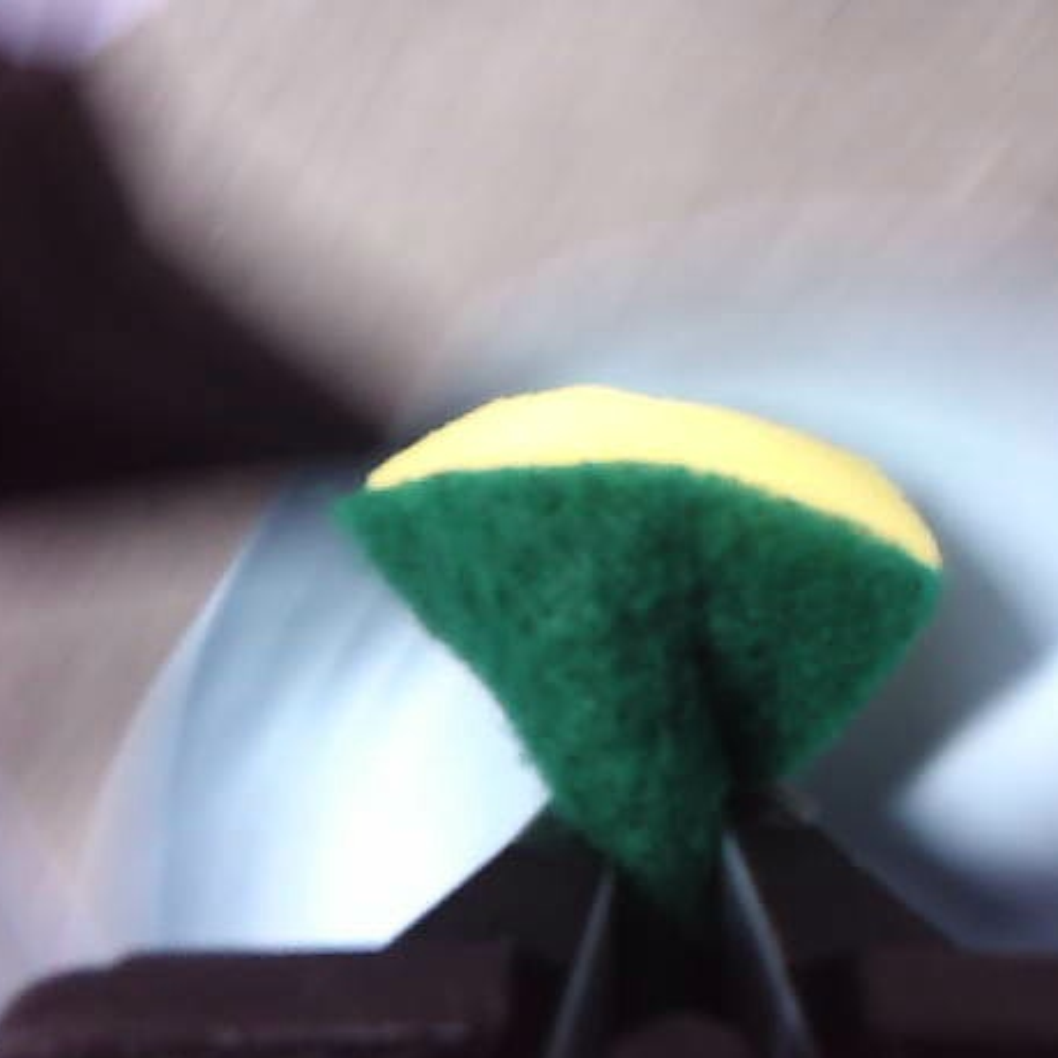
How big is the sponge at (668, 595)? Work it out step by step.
Real size: about 5.1 cm
Endpoints: (474, 414), (826, 743)
Size in pixels = sqrt((826 - 474)^2 + (743 - 414)^2) = 482 px
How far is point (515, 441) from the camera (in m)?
0.096
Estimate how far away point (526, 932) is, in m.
0.082
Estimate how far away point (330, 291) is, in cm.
43.9
